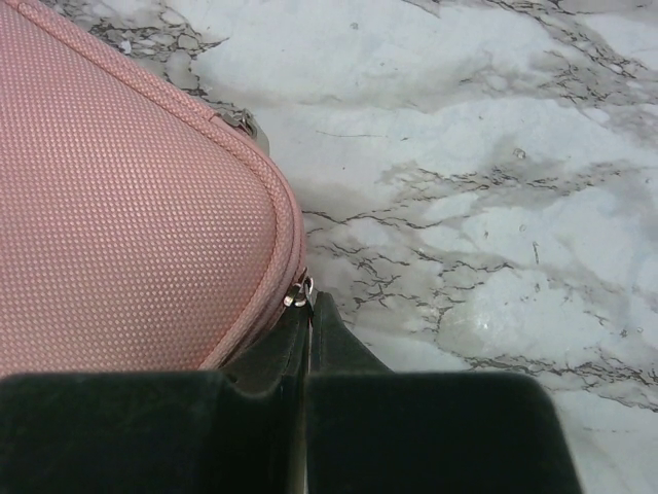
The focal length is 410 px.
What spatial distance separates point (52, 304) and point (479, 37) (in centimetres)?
23.5

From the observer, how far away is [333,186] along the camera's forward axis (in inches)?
8.33

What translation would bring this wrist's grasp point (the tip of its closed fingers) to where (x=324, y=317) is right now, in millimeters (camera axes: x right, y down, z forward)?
(4, 0, -33)

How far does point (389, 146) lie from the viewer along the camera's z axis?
0.701 feet

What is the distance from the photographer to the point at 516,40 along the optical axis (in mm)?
219

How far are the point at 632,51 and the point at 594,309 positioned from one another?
0.141m

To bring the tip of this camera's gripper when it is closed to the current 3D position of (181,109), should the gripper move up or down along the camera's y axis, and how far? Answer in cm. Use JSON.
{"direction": "up", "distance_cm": 6.4}

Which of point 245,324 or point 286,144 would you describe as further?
point 286,144

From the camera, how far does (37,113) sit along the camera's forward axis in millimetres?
134

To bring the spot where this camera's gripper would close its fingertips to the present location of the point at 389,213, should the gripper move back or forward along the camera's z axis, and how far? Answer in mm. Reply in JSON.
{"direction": "forward", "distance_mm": 60}

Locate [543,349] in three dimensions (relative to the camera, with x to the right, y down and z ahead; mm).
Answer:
(104, 49, 197)

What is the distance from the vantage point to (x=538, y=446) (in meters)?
0.030

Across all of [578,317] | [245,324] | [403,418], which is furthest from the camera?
[578,317]

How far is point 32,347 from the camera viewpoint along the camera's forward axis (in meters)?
0.122

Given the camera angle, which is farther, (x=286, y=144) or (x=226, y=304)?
(x=286, y=144)

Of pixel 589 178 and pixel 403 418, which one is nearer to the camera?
pixel 403 418

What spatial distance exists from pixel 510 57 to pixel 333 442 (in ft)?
0.795

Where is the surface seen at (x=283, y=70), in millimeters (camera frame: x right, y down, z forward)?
(-27, -99, 222)

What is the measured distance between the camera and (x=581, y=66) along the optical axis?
21.6cm

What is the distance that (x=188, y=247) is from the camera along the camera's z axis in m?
0.118

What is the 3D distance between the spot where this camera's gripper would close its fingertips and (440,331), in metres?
0.081

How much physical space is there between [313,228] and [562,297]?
5.12 inches

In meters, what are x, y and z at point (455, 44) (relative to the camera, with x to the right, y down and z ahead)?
(0.068, -0.112, 0.220)

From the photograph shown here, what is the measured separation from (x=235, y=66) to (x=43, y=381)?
0.222 meters

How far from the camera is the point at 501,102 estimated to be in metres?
0.215

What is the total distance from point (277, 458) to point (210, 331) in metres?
0.068

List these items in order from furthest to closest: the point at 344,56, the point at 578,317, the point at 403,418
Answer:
the point at 344,56, the point at 578,317, the point at 403,418
